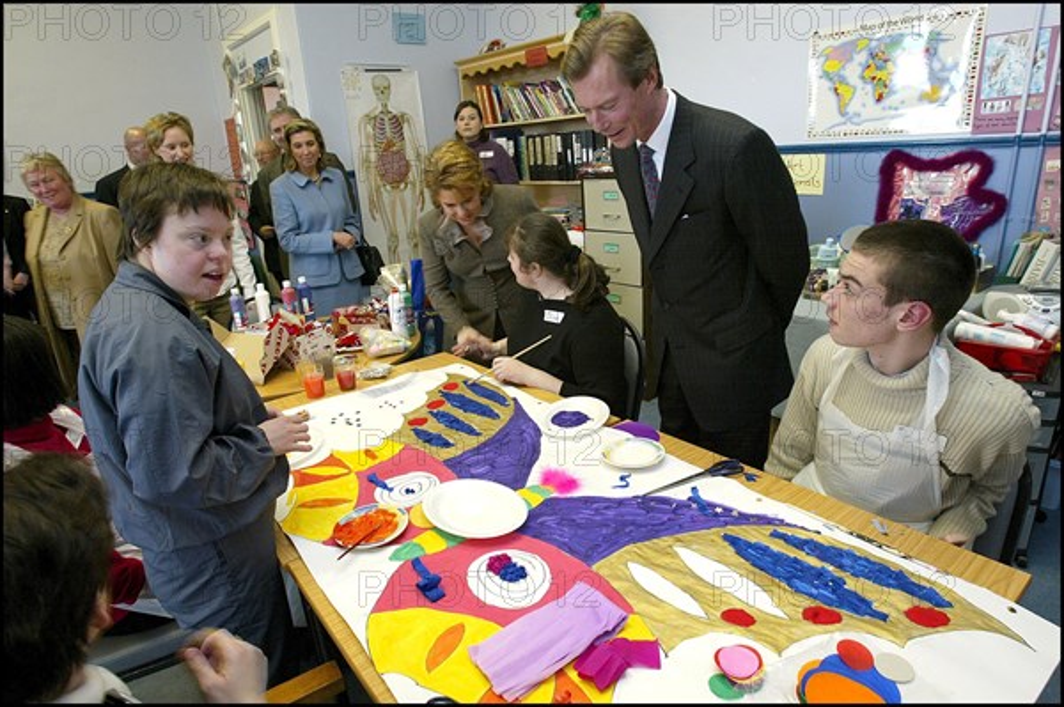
* **line length the white paper plate at (474, 507) to the man in dark suit at (697, 240):** 87 cm
* **point (151, 521) distance from lens:** 144 cm
* **viewer distance to the white paper plate at (474, 507):** 155 cm
* **the man in dark suit at (697, 240) z-depth:** 195 cm
* **point (839, 371) distance to camera:** 172 cm
* **sensor-to-point (864, 458) distance:** 168 cm
